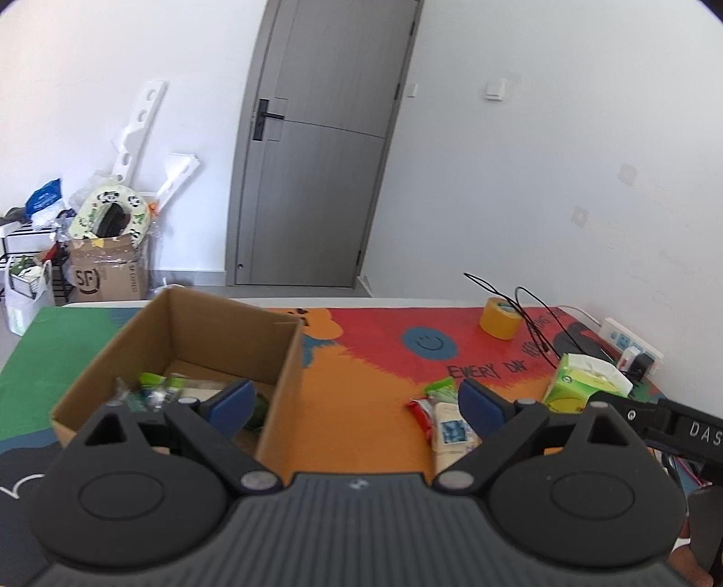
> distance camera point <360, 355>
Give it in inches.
18.6 inches
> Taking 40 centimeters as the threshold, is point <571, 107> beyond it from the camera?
yes
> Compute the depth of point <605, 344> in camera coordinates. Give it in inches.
27.0 inches
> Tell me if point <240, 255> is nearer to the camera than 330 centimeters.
yes
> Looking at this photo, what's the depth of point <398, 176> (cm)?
176.9 centimeters
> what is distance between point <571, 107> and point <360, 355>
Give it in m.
0.983 meters
